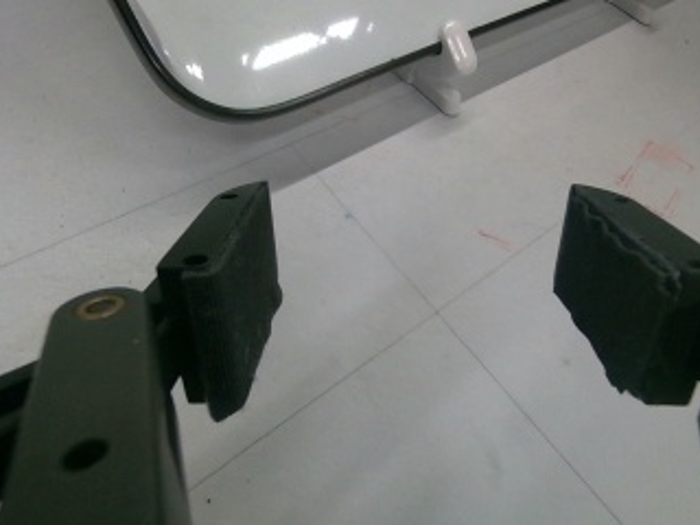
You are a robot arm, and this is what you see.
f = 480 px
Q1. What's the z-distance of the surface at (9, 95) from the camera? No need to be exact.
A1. The range from the camera to the surface at (9, 95) is 20 cm.

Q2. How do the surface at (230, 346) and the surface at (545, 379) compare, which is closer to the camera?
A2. In the depth comparison of the surface at (230, 346) and the surface at (545, 379), the closer one is the surface at (230, 346).

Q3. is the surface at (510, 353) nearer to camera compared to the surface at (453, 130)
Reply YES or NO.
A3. YES.

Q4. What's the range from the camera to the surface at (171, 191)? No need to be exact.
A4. The photo places the surface at (171, 191) at a depth of 19 cm.

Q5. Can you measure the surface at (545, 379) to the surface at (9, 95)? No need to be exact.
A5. distance from the surface at (545, 379) to the surface at (9, 95) is roughly 24 cm

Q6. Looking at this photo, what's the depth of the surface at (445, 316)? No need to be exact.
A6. Measured from the camera, the surface at (445, 316) is 17 cm away.

